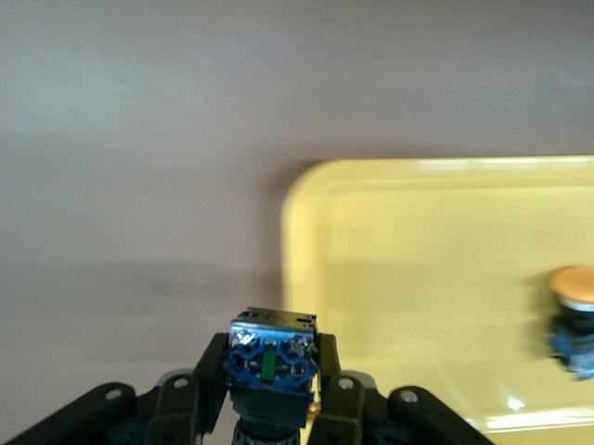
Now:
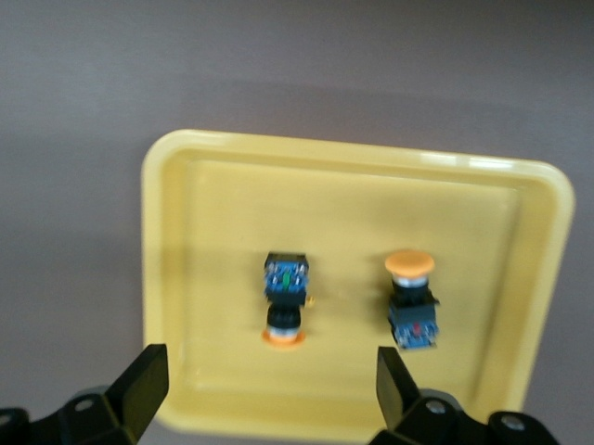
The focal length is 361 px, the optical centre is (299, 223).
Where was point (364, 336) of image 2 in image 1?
[520, 363]
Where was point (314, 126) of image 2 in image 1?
[470, 140]
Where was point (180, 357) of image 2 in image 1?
hidden
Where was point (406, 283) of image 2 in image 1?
[589, 309]
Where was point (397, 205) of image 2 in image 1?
[560, 219]
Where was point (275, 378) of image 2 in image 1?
hidden
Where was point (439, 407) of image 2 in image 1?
on the gripper
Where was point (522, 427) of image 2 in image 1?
on the gripper
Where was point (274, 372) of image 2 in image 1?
hidden
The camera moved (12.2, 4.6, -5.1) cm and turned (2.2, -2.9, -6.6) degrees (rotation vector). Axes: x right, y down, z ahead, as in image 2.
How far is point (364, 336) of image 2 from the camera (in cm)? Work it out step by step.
In image 1: (520, 363)
Lens distortion: small
With the camera's turn undone = (520, 363) rotated by (-2.2, 2.9, 6.6) degrees = (531, 411)
Shift in x = 531 − 364 = 167 px
Pixels from centre = 531 − 299 = 232 px
Depth = (focal length × move right − pixels from centre × move ahead) ÷ shift = (361 × 12.2 − 232 × (-5.1)) ÷ 167 = (4404.2 − (-1183.2)) ÷ 167 = 5587.4 ÷ 167 = 33.5 cm
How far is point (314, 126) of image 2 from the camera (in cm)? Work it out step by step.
In image 1: (470, 140)
Lens distortion: small
With the camera's turn undone = (470, 140) rotated by (-2.2, 2.9, 6.6) degrees = (499, 174)
Shift in x = 499 − 314 = 185 px
Pixels from centre = 499 − 299 = 200 px
Depth = (focal length × move right − pixels from centre × move ahead) ÷ shift = (361 × 12.2 − 200 × (-5.1)) ÷ 185 = (4404.2 − (-1020)) ÷ 185 = 5424.2 ÷ 185 = 29.3 cm
